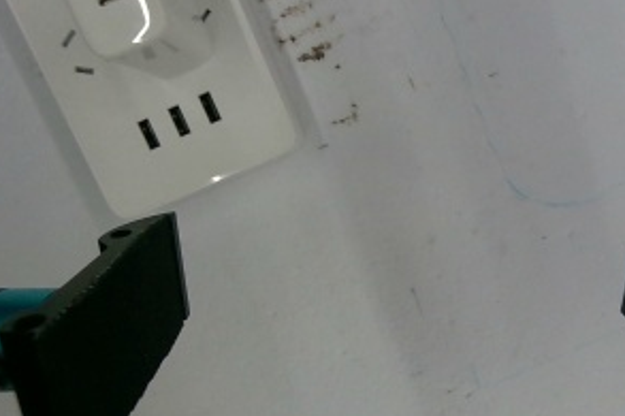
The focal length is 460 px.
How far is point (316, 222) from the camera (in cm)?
22.6
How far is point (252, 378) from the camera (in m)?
0.235
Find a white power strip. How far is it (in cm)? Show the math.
Location: (175, 126)
Edges: (50, 86), (240, 0)
Apparent size = √((240 - 50)² + (86 - 0)²) = 209 px
Actual size ≈ 8.5 cm
Depth = focal length × actual size / apparent size = 460 × 8.5 / 209 = 18.7 cm
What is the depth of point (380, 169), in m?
0.223
